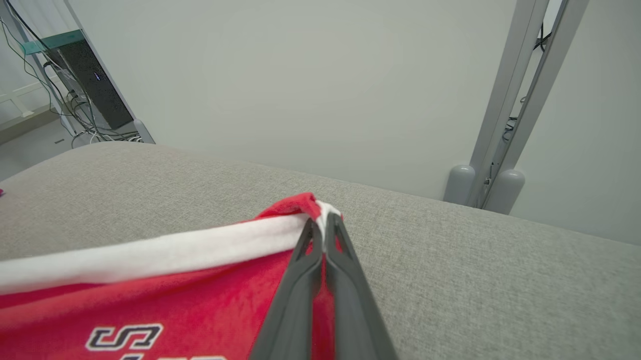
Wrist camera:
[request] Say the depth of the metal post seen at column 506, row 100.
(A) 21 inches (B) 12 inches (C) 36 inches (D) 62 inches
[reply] B
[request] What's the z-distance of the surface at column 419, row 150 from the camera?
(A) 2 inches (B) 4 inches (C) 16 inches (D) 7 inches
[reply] C
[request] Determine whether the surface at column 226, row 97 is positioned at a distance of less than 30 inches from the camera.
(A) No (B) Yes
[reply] B
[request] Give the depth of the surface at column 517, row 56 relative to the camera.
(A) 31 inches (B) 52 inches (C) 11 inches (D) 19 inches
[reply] C
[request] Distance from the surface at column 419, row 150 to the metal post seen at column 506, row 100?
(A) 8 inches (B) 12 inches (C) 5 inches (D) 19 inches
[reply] C
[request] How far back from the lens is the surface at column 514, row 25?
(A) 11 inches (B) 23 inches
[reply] A
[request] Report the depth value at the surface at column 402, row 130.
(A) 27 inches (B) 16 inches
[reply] B
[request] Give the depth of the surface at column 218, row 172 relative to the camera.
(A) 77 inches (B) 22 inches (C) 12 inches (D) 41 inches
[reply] C
